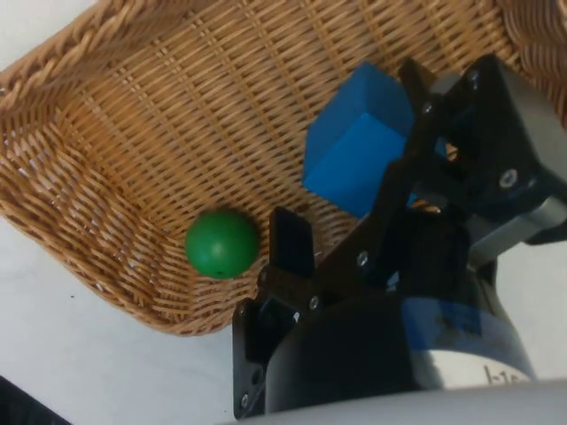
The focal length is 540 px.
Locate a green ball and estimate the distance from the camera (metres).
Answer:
[221, 243], 0.312 metres

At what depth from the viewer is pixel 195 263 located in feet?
1.05

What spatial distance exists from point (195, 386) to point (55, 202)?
0.25 m

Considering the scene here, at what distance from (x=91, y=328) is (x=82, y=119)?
0.22m

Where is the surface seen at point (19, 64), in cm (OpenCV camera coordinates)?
(-11.6, -6.9, 23.8)

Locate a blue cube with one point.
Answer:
[354, 163]

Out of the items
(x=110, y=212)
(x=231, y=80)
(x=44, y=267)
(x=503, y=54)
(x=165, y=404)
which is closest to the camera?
(x=503, y=54)

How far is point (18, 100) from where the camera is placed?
259 millimetres

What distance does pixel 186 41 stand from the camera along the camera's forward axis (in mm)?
278

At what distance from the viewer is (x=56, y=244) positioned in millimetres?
313

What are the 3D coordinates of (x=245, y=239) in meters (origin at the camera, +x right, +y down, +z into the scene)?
(-0.023, 0.010, 0.319)

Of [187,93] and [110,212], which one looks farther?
[110,212]

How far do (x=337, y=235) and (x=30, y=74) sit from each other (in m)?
0.18

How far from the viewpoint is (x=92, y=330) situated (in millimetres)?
467

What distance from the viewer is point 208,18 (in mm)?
269

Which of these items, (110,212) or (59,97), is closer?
(59,97)

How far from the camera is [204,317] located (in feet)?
1.15

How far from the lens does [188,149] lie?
316 millimetres

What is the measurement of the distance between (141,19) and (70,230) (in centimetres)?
14.1
